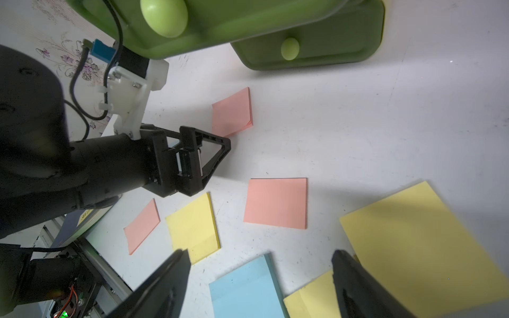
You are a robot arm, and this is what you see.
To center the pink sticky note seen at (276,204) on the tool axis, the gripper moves 0.9in to the right and 2.0in down.
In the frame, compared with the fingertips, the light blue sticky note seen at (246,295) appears lower.
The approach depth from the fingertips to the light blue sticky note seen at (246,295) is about 1.7in.
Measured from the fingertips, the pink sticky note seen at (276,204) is 4.6in away.
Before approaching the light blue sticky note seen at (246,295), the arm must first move 0.4in to the left and 4.4in down.
